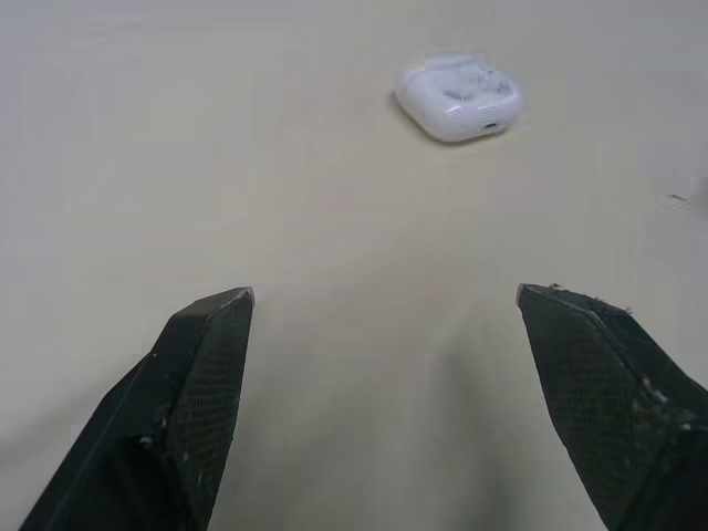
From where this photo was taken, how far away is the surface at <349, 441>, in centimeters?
10.7 cm
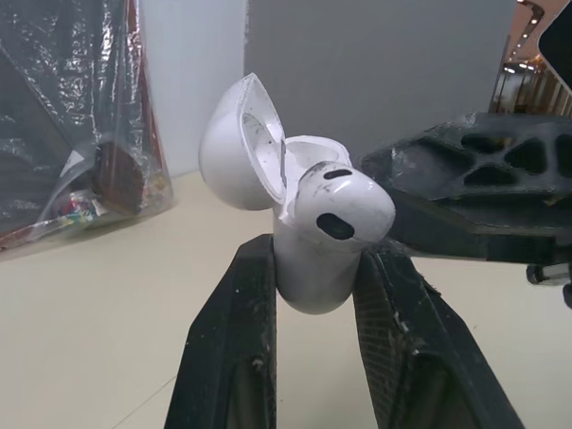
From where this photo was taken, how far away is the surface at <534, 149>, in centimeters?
8.1 cm
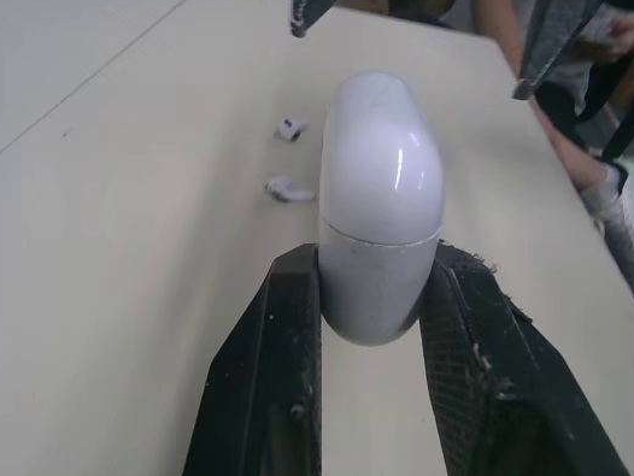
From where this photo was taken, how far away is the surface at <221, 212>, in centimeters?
27.4 cm
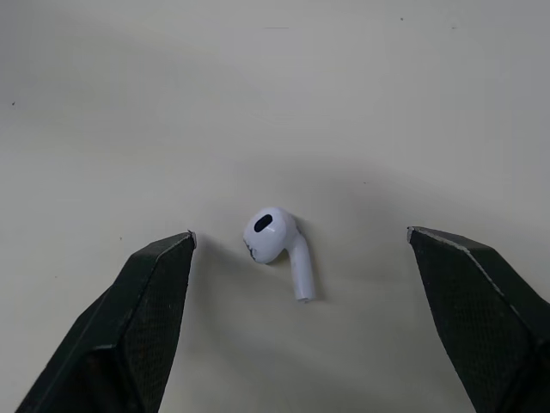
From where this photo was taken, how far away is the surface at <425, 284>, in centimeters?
9.1 cm
